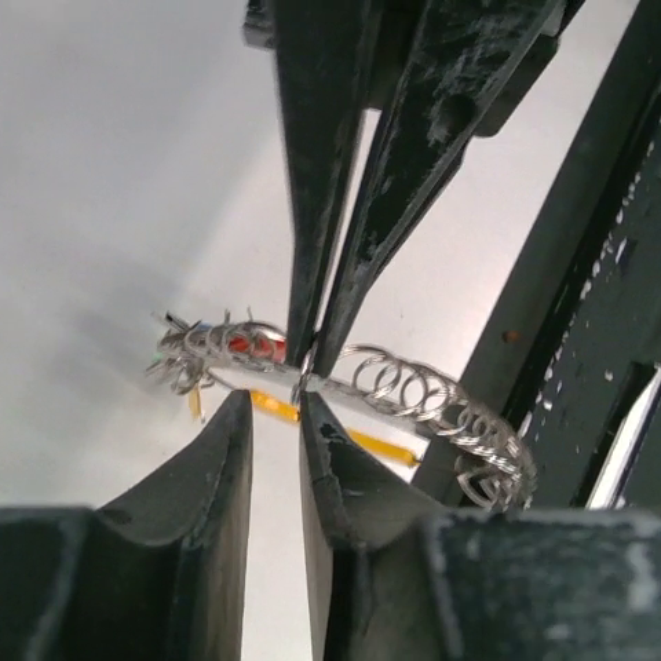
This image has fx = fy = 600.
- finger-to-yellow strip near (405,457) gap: 0.18 m
